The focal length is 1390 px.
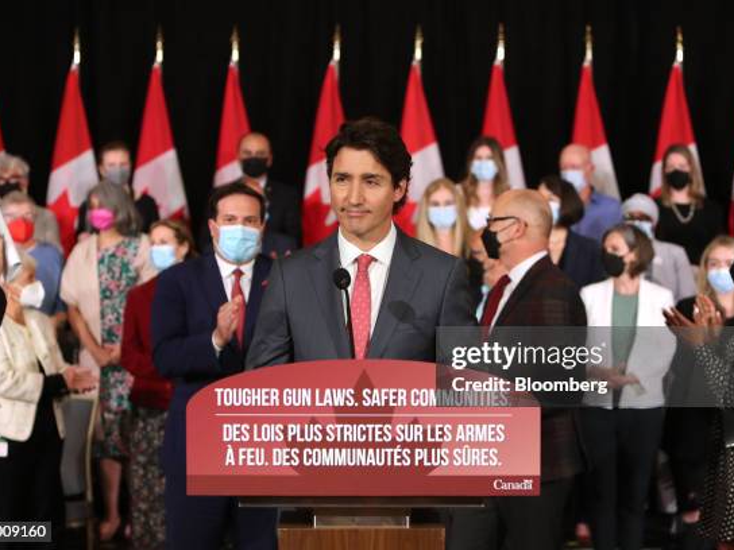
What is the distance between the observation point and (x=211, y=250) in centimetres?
501

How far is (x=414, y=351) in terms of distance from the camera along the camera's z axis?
3.52 m

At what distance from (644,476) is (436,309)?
3.13m

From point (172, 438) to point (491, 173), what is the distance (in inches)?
131

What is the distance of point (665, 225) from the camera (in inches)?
308

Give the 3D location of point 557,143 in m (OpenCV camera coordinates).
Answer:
(1.25, -0.86, 9.15)

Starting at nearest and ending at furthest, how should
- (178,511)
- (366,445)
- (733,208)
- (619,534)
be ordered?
(366,445) → (178,511) → (619,534) → (733,208)

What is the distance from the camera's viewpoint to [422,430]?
313 centimetres

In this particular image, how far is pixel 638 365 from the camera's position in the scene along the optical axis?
5.74m

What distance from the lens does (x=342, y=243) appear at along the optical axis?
3.62 metres

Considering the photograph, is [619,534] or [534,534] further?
[619,534]

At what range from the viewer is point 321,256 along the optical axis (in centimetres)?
362

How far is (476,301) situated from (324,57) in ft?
9.41

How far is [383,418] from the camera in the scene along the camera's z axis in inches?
123

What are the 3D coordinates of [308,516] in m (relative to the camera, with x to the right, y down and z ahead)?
(-0.14, 0.56, 3.24)

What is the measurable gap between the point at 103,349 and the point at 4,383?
1.49 metres

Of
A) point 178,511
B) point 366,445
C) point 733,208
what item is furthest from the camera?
point 733,208

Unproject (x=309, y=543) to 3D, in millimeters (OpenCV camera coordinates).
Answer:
(-127, 597, 3093)

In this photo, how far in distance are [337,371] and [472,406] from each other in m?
0.32

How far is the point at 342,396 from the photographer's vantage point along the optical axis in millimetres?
3125

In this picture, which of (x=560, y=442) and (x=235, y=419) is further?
(x=560, y=442)

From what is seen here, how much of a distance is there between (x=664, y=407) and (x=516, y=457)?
3633 millimetres

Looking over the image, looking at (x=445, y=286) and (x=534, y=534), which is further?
(x=534, y=534)
